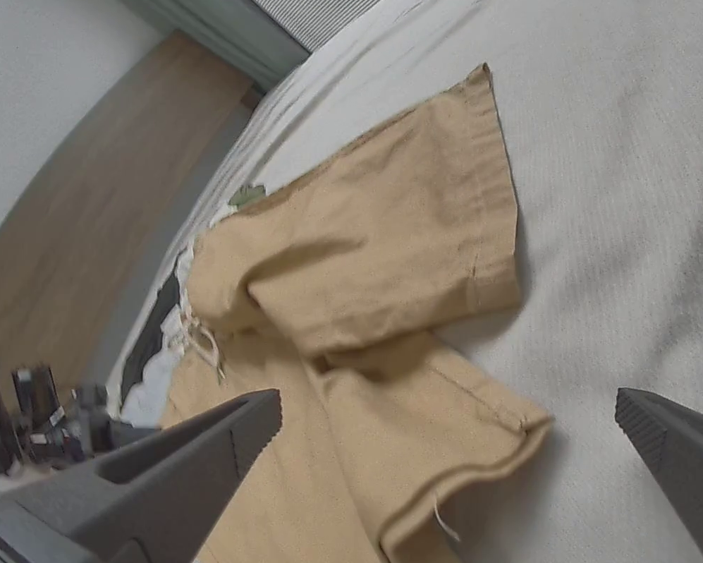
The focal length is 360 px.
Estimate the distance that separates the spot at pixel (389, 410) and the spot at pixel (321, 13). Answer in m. They're about 1.455 m apart.
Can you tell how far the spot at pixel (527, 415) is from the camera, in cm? Approximately 12.6 cm.
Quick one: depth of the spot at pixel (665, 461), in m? 0.060 m.
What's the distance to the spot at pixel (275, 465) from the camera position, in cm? Around 26.3 cm.
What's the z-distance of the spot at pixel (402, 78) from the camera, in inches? The camera is 15.8 in from the spot at pixel (402, 78).
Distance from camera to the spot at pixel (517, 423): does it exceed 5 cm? yes
